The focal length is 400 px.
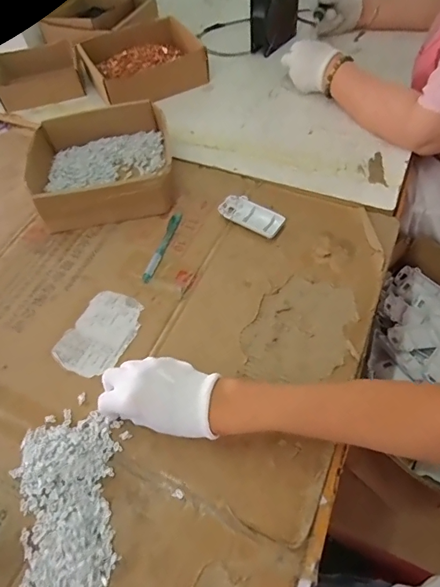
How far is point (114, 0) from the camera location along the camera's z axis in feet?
2.837

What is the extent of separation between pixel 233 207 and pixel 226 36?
0.504 meters

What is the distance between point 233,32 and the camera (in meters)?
0.872

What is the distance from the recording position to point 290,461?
1.353 feet

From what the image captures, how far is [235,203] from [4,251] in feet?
1.166

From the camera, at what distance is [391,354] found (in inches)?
25.89

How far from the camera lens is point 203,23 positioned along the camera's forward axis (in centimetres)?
92.4

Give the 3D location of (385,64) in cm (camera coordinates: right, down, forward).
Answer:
(30.7, -42.5, 74.9)

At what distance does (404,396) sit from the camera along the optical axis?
0.366 metres

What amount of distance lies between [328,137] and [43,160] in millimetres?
470

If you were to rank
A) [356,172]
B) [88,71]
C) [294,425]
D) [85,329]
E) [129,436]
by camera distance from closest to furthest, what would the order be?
[294,425]
[129,436]
[85,329]
[356,172]
[88,71]

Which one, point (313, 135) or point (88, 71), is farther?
point (88, 71)

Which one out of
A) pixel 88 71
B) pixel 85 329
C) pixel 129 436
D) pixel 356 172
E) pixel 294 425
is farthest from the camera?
pixel 88 71

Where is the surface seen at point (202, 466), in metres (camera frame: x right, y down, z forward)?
(-0.019, 0.179, 0.419)

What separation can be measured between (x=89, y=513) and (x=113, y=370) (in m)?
0.137

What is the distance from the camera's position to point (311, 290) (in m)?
0.532

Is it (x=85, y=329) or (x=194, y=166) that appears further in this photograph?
(x=194, y=166)

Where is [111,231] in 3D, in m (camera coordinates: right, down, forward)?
(-0.160, -0.091, 0.596)

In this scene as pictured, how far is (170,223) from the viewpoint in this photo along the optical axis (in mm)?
593

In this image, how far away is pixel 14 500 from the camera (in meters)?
0.410

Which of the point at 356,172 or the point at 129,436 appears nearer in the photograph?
the point at 129,436

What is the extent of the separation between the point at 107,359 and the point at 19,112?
0.572 metres

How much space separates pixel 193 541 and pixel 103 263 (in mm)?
359
